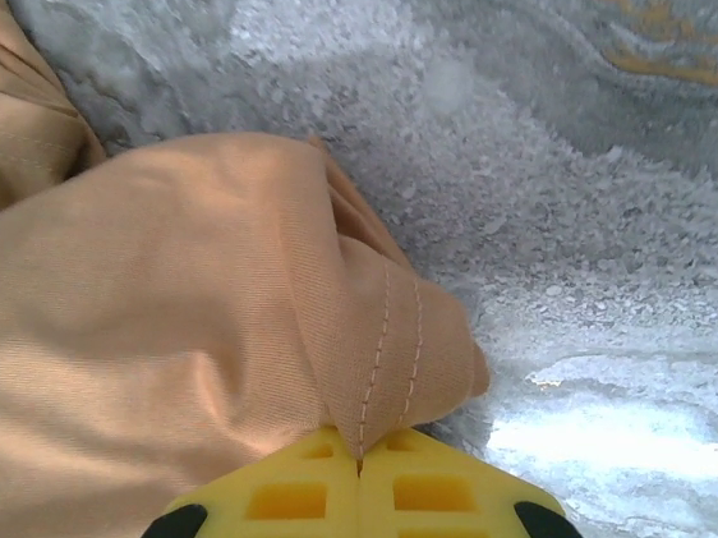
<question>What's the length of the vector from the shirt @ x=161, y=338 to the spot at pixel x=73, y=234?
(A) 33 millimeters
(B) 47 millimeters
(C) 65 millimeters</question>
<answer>(A) 33 millimeters</answer>
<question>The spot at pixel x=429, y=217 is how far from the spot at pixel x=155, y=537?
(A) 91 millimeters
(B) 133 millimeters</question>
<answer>(A) 91 millimeters</answer>
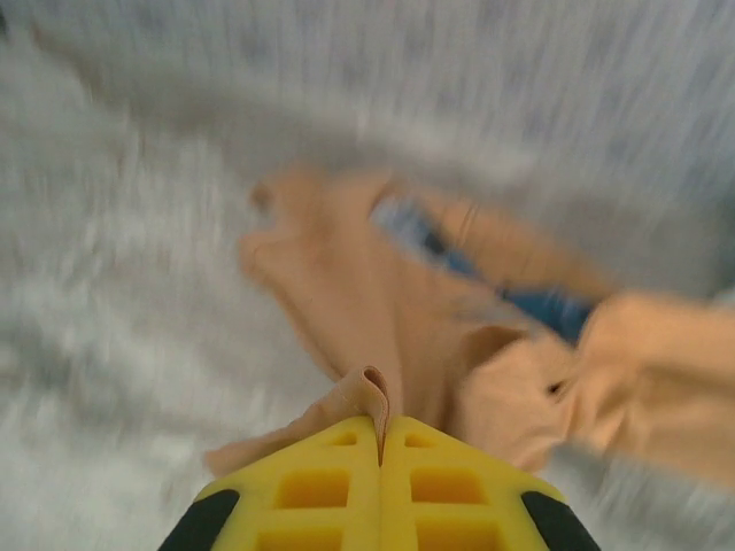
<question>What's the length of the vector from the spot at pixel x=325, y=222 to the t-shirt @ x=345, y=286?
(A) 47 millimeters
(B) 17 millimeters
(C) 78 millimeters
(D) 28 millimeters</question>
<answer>(C) 78 millimeters</answer>
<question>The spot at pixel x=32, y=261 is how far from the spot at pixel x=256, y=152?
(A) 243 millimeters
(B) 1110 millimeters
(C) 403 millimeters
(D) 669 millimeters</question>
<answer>(A) 243 millimeters</answer>
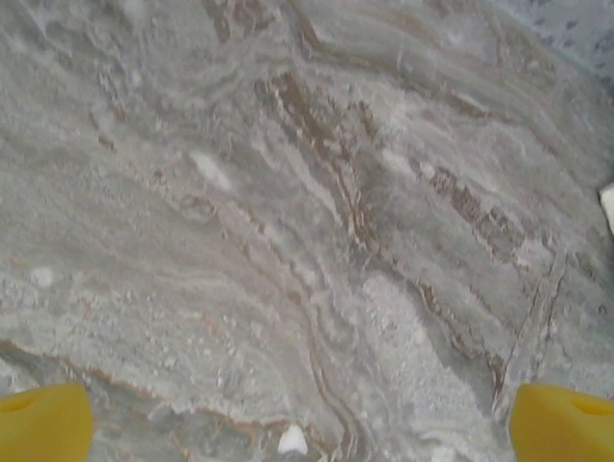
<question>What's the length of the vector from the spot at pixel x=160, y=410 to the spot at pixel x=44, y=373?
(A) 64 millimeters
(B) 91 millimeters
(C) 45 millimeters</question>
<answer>(A) 64 millimeters</answer>
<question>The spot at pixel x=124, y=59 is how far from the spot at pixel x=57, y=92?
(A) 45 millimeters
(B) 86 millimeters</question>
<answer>(A) 45 millimeters</answer>
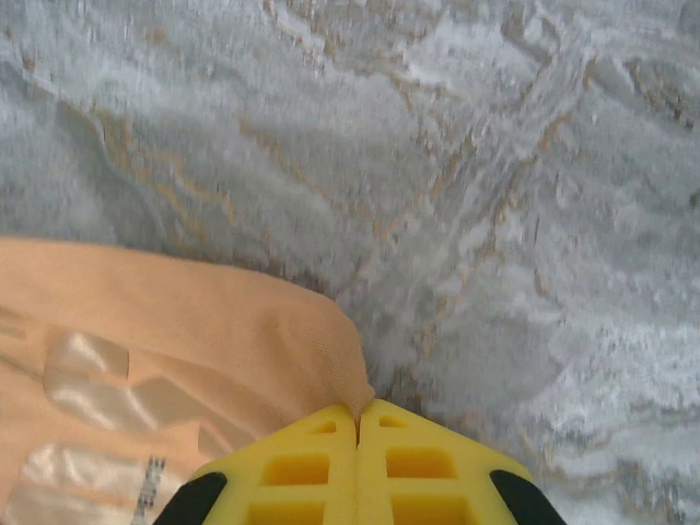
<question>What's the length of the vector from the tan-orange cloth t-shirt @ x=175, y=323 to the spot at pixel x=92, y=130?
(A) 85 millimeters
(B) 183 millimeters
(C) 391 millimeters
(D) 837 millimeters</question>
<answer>(A) 85 millimeters</answer>
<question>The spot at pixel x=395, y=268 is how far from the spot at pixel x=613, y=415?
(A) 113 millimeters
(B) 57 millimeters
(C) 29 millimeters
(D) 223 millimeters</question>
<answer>(A) 113 millimeters</answer>
